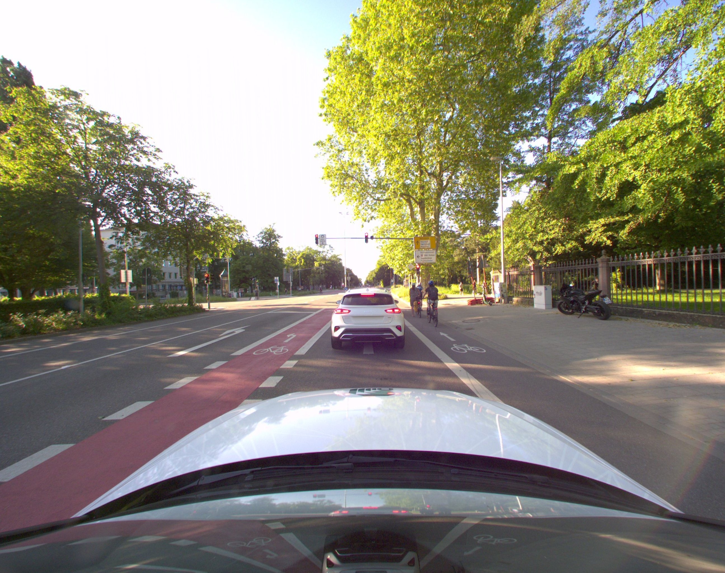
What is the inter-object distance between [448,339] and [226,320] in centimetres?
1066

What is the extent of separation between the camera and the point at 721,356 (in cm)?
471

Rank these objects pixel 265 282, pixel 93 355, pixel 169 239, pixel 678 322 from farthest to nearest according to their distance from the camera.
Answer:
pixel 265 282 → pixel 169 239 → pixel 678 322 → pixel 93 355

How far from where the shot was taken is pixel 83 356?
6.53 metres

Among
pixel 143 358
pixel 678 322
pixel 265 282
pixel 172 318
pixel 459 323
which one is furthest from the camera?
pixel 265 282

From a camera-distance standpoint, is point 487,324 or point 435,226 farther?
point 435,226

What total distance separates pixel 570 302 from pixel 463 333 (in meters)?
4.14

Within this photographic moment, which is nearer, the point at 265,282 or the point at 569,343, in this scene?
the point at 569,343

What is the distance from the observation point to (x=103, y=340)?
896 cm

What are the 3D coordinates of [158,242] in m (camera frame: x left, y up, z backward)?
(14.02, 2.80, -18.16)

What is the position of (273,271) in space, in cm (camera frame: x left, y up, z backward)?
(2216, 311, -6422)

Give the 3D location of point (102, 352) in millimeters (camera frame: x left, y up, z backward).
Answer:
(6874, -1719, -7036)

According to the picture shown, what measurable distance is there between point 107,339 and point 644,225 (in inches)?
1261

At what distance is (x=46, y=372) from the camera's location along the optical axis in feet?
17.2

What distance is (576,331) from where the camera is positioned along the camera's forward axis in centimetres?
743

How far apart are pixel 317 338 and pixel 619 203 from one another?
9570 mm

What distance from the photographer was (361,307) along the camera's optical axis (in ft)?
20.5

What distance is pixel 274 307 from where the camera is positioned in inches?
846

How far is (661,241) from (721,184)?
21.7 m

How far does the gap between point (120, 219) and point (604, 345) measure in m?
20.8

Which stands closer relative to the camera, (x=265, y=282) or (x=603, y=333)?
(x=603, y=333)

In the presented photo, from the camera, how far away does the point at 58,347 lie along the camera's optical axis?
26.6ft

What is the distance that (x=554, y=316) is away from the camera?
9.86m
